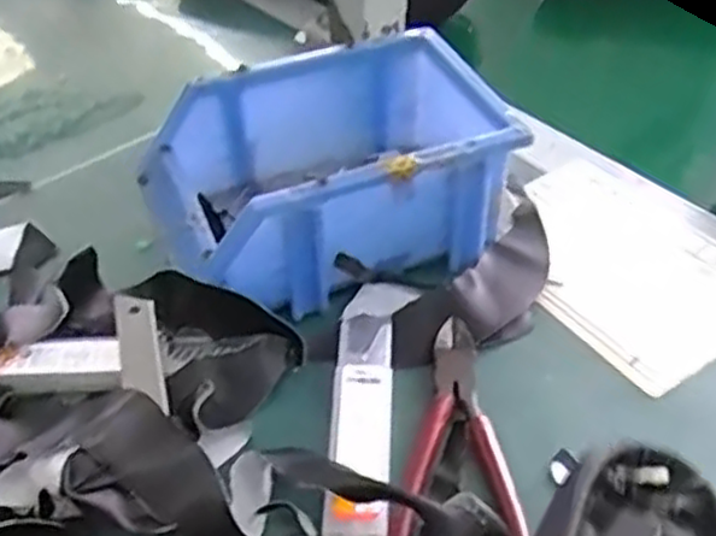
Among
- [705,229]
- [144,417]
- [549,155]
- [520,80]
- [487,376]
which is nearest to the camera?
[144,417]

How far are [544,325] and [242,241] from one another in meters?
0.154

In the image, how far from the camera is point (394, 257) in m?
0.438

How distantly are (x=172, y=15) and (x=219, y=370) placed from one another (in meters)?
0.486

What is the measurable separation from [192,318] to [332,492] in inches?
4.55

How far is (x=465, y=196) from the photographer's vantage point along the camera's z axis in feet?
1.358

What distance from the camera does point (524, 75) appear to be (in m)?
0.778

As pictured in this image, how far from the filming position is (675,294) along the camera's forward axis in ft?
1.429

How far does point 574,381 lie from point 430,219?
107 mm

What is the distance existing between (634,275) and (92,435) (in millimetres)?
283

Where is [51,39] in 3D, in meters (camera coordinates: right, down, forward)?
(-0.329, -0.245, 0.906)

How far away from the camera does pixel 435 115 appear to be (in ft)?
1.682

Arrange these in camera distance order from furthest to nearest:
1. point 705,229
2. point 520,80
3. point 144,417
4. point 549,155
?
point 520,80
point 549,155
point 705,229
point 144,417

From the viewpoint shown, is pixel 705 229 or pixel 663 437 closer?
pixel 663 437

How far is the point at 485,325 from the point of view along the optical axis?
1.341ft

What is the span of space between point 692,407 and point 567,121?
46.3 centimetres

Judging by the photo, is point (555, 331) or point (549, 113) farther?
point (549, 113)

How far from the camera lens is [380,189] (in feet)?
1.299

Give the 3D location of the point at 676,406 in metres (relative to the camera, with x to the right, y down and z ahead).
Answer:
(0.145, 0.063, 0.383)

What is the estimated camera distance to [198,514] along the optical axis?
1.061 ft

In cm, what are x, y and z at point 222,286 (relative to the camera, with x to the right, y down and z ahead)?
(-6.3, 0.8, 38.8)

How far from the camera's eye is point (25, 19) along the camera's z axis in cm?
87.7
